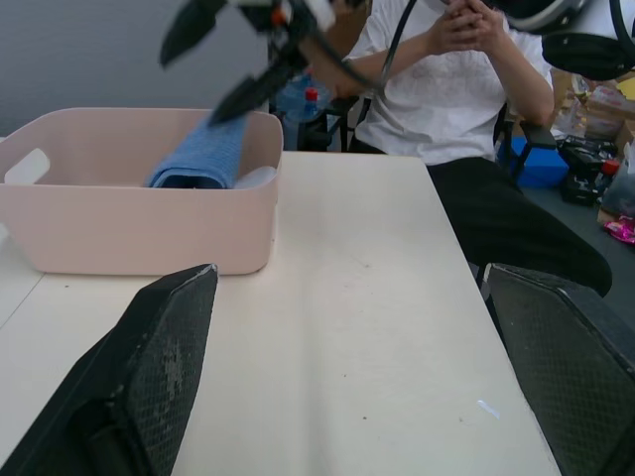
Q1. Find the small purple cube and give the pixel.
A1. I don't see the small purple cube anywhere in the frame.

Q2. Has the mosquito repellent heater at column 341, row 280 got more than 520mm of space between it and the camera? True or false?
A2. I can't spot any mosquito repellent heater.

Q3. seated person visible? True or false?
A3. True

